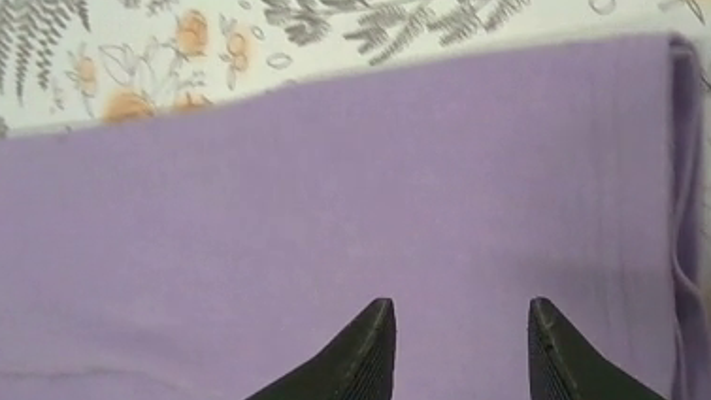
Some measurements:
Relative to the jaws, the side-to-side position of the soft lavender fabric t-shirt at pixel (108, 283) is 15.6 centimeters to the left.
Along where the gripper points, the separation between its tips and the soft lavender fabric t-shirt at pixel (108, 283) is 10.4 centimeters.
